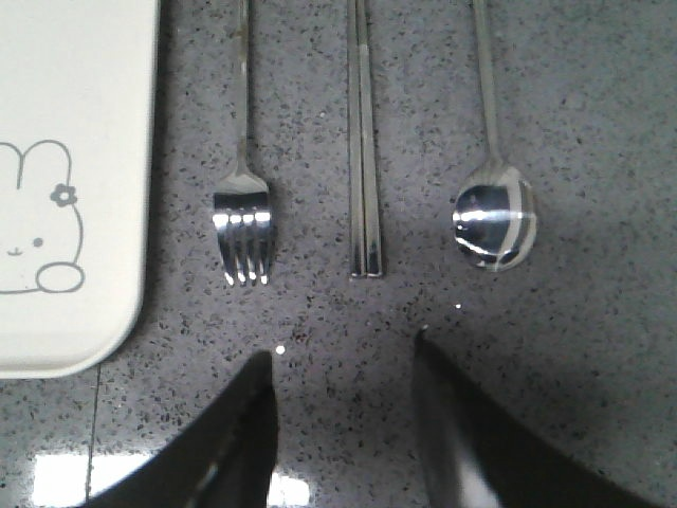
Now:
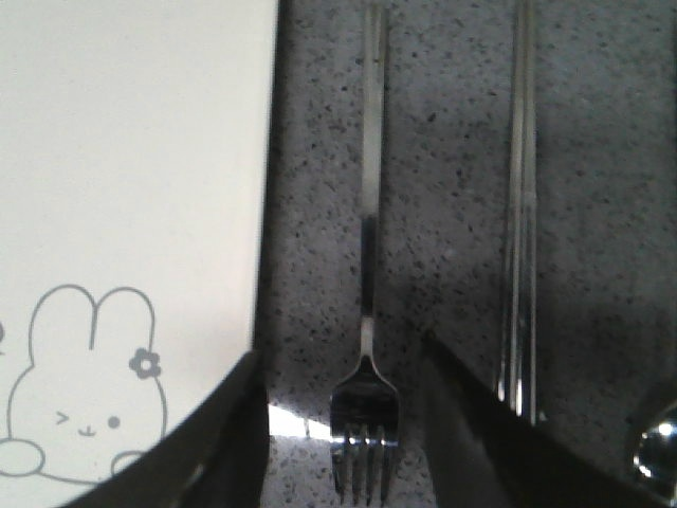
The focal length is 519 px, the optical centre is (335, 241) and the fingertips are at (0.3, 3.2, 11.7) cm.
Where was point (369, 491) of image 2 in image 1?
[255, 272]
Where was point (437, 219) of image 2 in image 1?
[297, 73]
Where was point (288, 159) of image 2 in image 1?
[177, 39]
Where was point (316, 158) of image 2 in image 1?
[200, 37]
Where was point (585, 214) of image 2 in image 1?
[407, 60]
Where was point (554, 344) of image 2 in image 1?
[392, 153]
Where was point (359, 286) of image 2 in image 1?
[238, 127]
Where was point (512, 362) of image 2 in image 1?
[359, 164]
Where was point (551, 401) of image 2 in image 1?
[392, 193]
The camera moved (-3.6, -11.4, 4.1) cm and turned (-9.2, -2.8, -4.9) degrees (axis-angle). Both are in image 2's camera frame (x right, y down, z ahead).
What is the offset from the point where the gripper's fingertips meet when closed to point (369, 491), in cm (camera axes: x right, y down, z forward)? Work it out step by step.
Match in image 1: (255, 272)
Lens distortion: small
Without the rotation = (255, 272) rotated by (9.2, 2.8, 4.9) degrees = (282, 183)
Parallax in y = 183 - 491 = -308 px
Pixels from centre = 183 - 241 = -58 px
Depth = (focal length * move down - pixels from centre * move ahead) / parallax = (519 * (-11.4) - (-58) * 4.1) / (-308) = (-5916.6 - (-237.8)) / (-308) = -5678.8 / (-308) = 18.4 cm
Right of the camera = (x - centre x) * depth / focal length = (369 - 335) * 18.4 / 519 = 1.2 cm
Down from the camera = (y - centre y) * depth / focal length = (491 - 241) * 18.4 / 519 = 8.9 cm
Offset = (right, down, depth) - fingertips = (1.2, 8.9, 18.4) - (0.3, 3.2, 11.7) = (0.9, 5.7, 6.7) cm
Between the fingers? no
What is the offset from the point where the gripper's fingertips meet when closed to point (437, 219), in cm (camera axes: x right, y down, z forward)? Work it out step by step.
Match in image 1: (297, 73)
Lens distortion: small
Without the rotation = (297, 73) rotated by (9.2, 2.8, 4.9) degrees = (340, -26)
Parallax in y = -26 - 219 = -245 px
Pixels from centre = -26 - 241 = -267 px
Depth = (focal length * move down - pixels from centre * move ahead) / parallax = (519 * (-11.4) - (-267) * 4.1) / (-245) = (-5916.6 - (-1094.7)) / (-245) = -4821.9 / (-245) = 19.7 cm
Right of the camera = (x - centre x) * depth / focal length = (437 - 335) * 19.7 / 519 = 3.9 cm
Down from the camera = (y - centre y) * depth / focal length = (219 - 241) * 19.7 / 519 = -0.8 cm
Offset = (right, down, depth) - fingertips = (3.9, -0.8, 19.7) - (0.3, 3.2, 11.7) = (3.6, -4.0, 8.0) cm
Between the fingers? no
